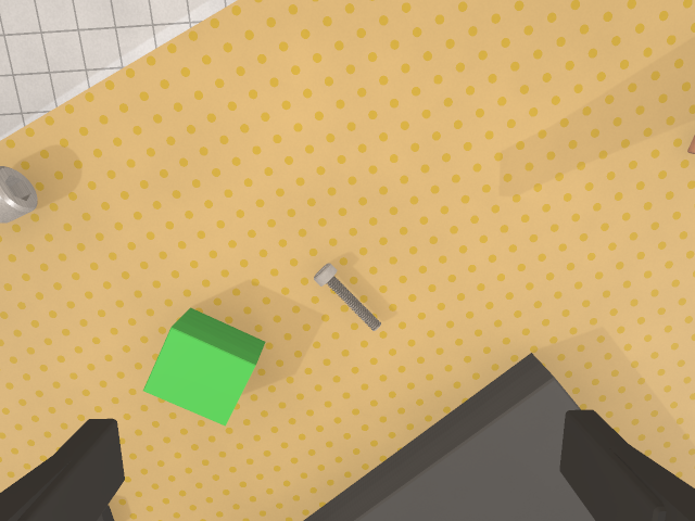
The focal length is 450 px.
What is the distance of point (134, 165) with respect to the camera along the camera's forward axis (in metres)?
0.17

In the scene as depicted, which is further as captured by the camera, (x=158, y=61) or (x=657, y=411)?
(x=657, y=411)

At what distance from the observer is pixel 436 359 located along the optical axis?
194 mm

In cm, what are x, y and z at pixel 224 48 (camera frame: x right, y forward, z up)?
(-4.5, 16.4, 7.8)

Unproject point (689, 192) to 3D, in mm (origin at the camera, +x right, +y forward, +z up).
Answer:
(136, 178, 27)

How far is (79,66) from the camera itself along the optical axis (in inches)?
6.54

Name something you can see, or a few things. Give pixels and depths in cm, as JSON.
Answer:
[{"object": "bolt", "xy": [345, 295], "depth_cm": 18.0}, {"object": "block", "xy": [204, 366], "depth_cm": 16.9}]

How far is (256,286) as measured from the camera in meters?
0.18

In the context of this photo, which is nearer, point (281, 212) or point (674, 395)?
point (281, 212)

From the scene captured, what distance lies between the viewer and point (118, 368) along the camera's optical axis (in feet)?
0.64

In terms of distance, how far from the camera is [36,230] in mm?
179

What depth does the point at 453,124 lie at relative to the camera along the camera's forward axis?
0.17 metres

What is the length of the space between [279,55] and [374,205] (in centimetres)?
6.6

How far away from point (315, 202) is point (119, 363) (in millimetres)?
110

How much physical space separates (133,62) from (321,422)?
0.543 feet

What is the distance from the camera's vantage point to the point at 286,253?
0.18m

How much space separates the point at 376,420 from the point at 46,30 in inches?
7.98
